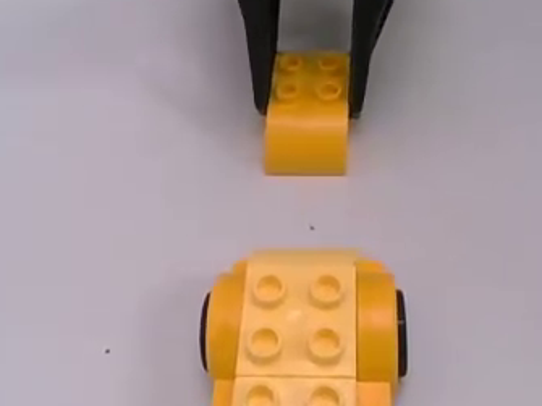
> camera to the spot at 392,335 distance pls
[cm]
Looks like 17.4 centimetres.
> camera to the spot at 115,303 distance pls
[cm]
Looks like 22.6 centimetres.
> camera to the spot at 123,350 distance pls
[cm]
Looks like 21.5 centimetres.
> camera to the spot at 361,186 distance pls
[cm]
Looks like 24.5 centimetres.
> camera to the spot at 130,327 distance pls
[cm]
Looks like 22.0 centimetres.
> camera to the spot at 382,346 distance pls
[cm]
Looks like 17.3 centimetres.
